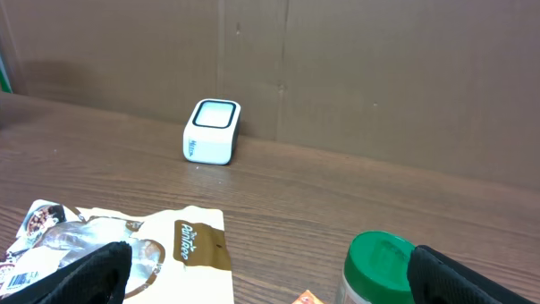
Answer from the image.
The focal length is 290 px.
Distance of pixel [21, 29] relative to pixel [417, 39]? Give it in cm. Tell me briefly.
96 centimetres or so.
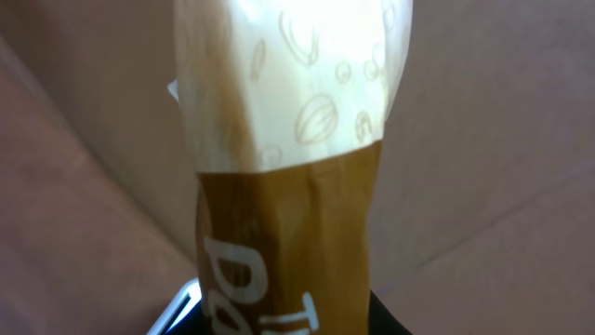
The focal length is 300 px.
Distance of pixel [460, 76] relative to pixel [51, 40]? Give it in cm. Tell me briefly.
50 centimetres or so.
